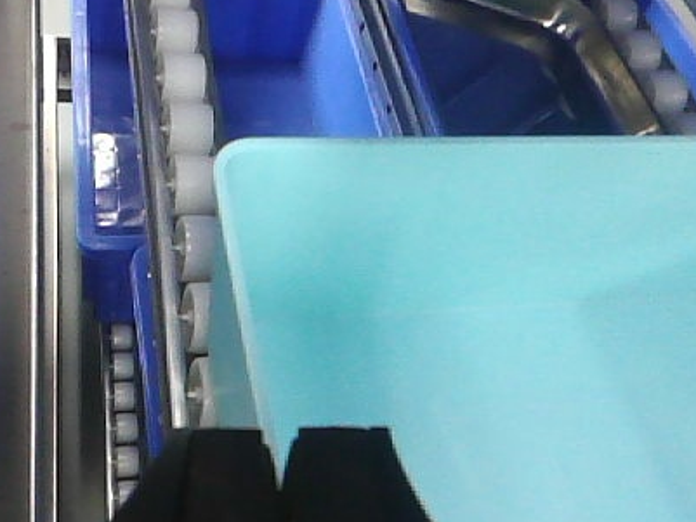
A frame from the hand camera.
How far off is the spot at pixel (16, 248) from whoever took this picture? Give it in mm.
Close to 332 millimetres.
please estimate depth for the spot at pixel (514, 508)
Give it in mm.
Estimated at 322 millimetres.
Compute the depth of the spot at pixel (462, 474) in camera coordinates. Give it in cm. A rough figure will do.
Its depth is about 32 centimetres.
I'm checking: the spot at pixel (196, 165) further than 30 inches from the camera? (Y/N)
N
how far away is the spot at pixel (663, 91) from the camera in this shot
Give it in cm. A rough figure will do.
58 centimetres or so.
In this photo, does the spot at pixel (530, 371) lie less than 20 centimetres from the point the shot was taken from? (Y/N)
N
